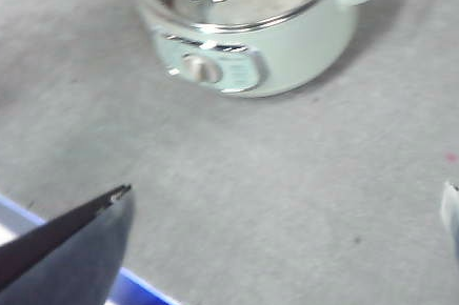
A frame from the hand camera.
Prompt: Taking leftward in the camera view as positive, is the sideways position of the round knob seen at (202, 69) minus that of the gripper positive or negative?
Response: Positive

Prompt: Scanning the gripper left-to-right across the camera view, does it line up with the round knob after or before crossing where it is now?
Response: Before

